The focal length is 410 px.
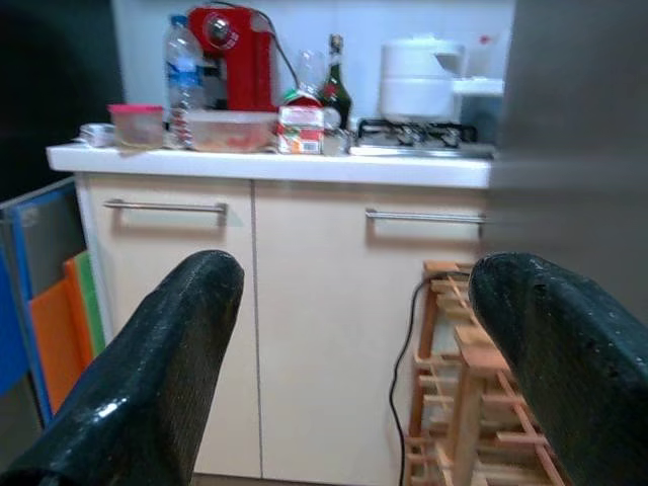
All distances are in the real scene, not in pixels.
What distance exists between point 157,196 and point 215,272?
25.86 inches

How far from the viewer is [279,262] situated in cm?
71.3

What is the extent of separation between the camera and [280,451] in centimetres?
85.8

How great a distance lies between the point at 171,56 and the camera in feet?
2.592

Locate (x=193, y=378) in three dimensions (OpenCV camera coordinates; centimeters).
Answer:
(-2.2, 2.4, 7.0)

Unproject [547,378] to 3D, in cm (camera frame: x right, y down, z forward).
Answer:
(4.2, 2.6, 7.7)

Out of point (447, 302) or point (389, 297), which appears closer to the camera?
point (447, 302)

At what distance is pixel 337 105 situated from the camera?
0.824 m

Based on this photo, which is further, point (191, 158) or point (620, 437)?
point (191, 158)

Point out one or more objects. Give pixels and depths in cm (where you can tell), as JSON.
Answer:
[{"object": "white rice cooker", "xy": [421, 75], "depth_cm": 78.5}, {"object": "small red-and-green carton", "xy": [301, 129], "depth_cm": 69.1}, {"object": "red coffee machine", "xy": [237, 57], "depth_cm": 84.6}, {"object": "clear plastic water bottle", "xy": [180, 79]}, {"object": "clear lidded plastic food tub", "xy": [230, 129]}, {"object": "pink-lidded clear jar", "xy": [137, 123]}]

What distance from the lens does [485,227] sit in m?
0.642

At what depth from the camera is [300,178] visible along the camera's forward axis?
65.0cm

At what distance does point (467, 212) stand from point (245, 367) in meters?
0.497

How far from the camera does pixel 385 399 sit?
78.5cm

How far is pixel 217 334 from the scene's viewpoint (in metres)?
0.085

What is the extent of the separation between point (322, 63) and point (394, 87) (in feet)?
0.620

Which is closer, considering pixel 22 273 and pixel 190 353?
pixel 190 353

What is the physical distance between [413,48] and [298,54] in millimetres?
288
